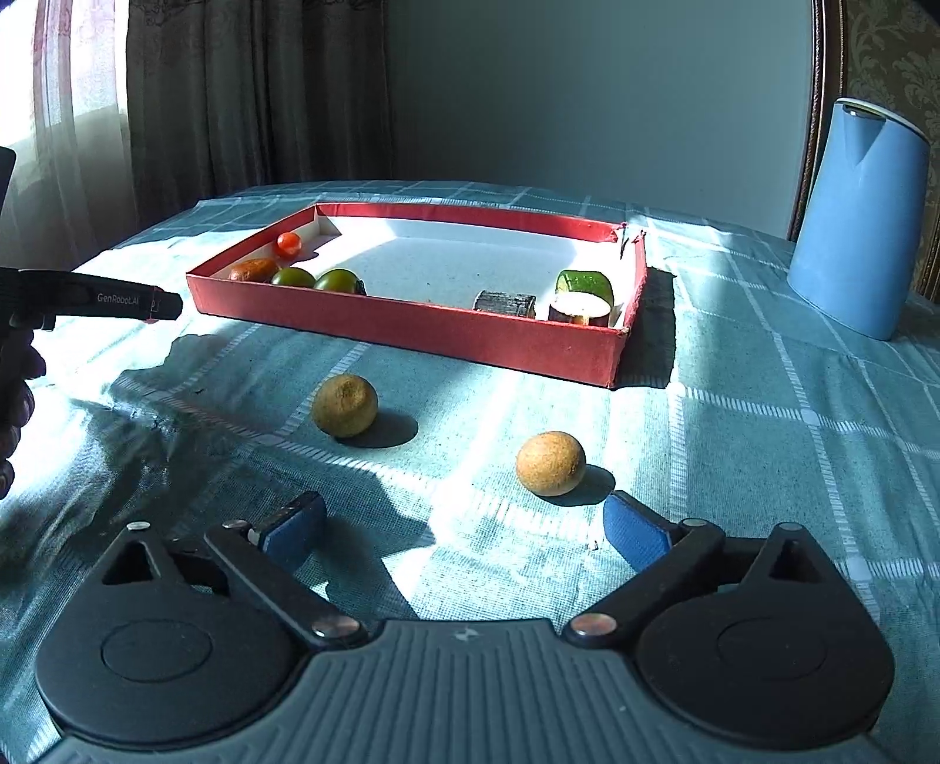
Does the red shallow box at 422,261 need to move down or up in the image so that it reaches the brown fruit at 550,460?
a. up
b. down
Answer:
b
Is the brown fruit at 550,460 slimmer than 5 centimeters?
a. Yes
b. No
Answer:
a
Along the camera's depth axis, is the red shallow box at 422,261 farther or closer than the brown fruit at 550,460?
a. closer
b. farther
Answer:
b
